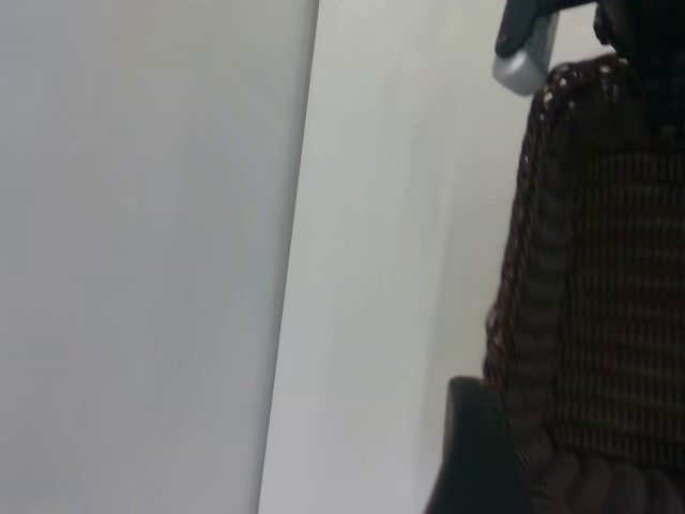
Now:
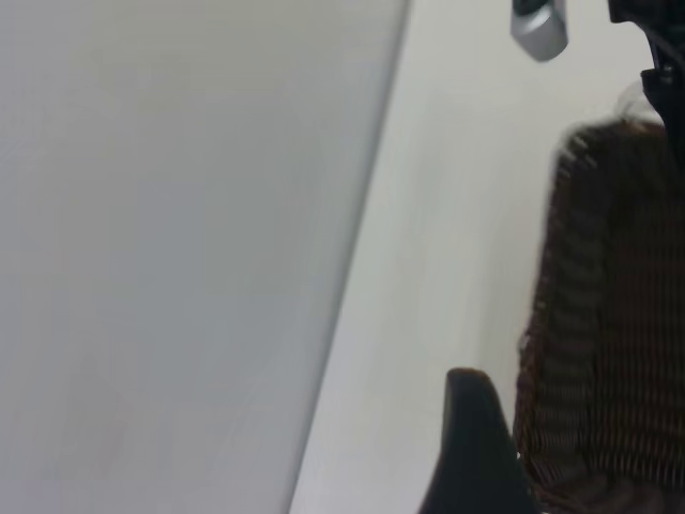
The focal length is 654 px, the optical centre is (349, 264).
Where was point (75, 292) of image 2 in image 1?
out of view
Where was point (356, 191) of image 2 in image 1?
[284, 146]
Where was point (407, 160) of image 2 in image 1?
[334, 104]
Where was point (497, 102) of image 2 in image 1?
[424, 27]
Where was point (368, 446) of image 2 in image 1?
[334, 421]
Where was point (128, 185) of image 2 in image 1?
[8, 178]
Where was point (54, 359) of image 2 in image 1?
out of view
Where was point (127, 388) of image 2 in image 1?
[51, 409]
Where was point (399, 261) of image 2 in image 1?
[341, 219]
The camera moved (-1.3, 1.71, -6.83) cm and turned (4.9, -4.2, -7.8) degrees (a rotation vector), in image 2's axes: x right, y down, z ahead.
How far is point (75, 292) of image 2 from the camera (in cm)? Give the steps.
Same point in image 1: out of view, so can't triangulate
Estimated depth ≈ 55.3 cm
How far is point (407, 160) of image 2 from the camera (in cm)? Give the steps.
Same point in image 1: (334, 104)
Lens distortion: small
Without the rotation = (334, 104) rotated by (-4.9, 4.2, 7.8) degrees = (399, 164)
Parallax in x = 399 − 407 = -8 px, too small to triangulate
Estimated depth ≈ 80.3 cm
